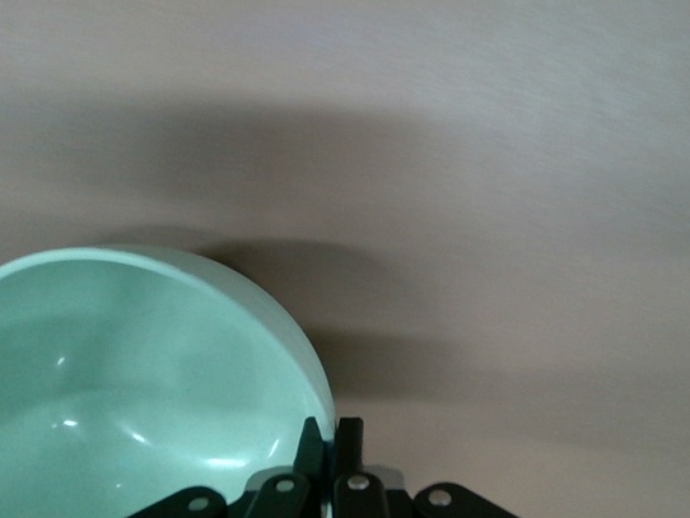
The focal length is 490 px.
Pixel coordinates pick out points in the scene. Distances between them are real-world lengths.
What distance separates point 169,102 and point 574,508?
0.23m

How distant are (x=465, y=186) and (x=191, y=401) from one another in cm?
13.1

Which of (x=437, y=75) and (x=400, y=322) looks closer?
(x=437, y=75)

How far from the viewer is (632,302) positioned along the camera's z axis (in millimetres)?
180

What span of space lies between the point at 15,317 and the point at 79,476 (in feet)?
0.20

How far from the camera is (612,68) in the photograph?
0.521ft

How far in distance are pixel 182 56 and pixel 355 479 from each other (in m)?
0.14

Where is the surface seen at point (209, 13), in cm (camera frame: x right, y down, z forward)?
(-4.5, -8.1, 16.5)

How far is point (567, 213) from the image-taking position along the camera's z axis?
0.17 metres

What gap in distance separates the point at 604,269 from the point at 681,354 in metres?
0.05

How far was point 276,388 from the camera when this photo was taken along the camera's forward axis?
0.608ft

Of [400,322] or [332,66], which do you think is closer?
[332,66]

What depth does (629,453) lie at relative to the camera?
0.648 feet

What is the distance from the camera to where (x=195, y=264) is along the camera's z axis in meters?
0.15

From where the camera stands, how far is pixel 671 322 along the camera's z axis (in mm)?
181

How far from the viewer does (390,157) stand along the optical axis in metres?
0.17

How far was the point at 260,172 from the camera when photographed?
0.584ft

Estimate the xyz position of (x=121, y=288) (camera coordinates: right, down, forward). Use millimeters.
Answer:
(-77, 10, 173)

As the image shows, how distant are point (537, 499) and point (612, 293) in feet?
0.32

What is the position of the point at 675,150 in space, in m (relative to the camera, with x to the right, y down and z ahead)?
(0.114, -0.037, 0.164)

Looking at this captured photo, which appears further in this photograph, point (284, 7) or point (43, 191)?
point (43, 191)
